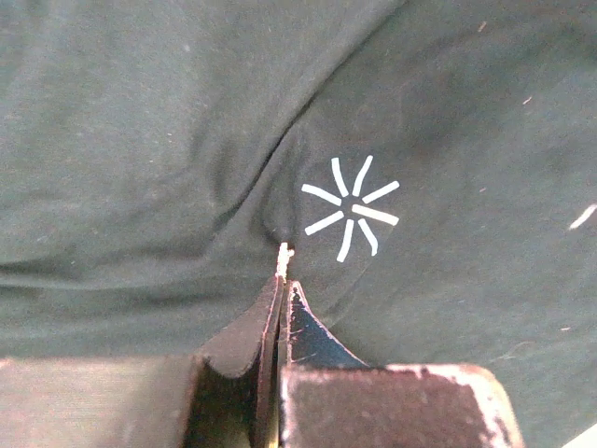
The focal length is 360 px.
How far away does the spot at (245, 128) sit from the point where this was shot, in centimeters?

The spot at (245, 128) sits about 17.7cm away.

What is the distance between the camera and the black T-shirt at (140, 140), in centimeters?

Estimated at 17.7cm.

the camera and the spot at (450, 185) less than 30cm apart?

yes

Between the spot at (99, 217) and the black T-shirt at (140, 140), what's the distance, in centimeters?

About 4.4cm apart.

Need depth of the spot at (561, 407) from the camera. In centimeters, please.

Roughly 24.4cm from the viewpoint.

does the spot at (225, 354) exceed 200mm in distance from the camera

no

